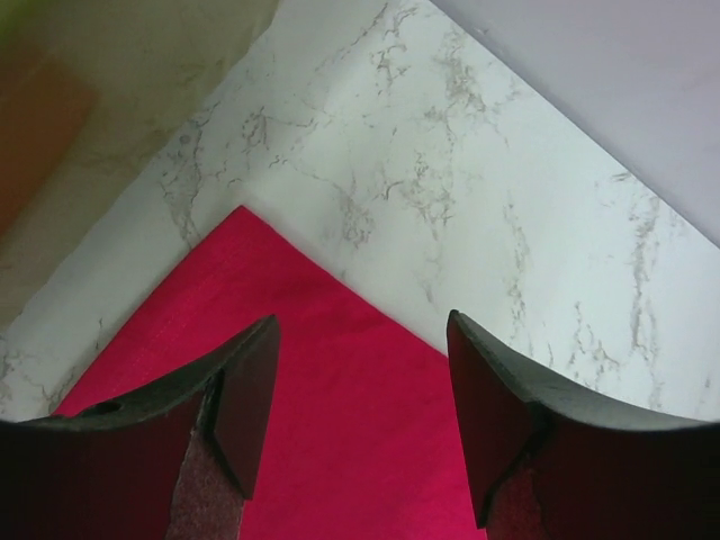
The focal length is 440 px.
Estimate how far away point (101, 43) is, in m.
0.175
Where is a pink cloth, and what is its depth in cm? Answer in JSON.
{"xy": [363, 464], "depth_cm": 22.0}
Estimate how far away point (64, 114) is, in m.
0.173
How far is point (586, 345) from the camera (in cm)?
27.3
